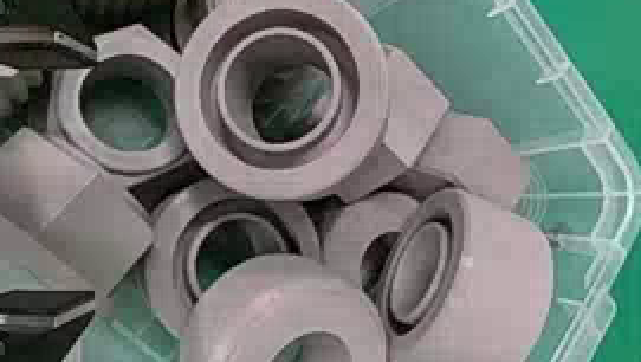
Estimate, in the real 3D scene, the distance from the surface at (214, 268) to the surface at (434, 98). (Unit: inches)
6.7
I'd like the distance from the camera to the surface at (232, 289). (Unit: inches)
9.5
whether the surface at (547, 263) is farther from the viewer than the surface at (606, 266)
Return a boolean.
false
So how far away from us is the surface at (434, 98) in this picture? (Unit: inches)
11.4
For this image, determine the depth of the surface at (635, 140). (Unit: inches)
20.7
